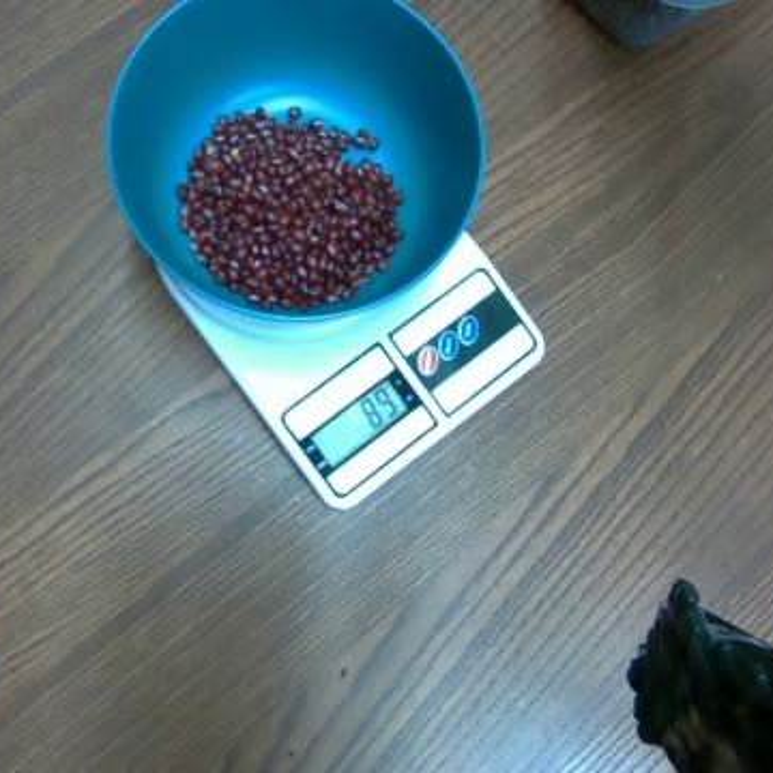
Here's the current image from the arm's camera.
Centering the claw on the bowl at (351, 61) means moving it 1.2 cm to the right and 6.6 cm up.
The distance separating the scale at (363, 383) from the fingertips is 28.3 cm.
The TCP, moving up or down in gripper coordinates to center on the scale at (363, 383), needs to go 9.1 cm down.
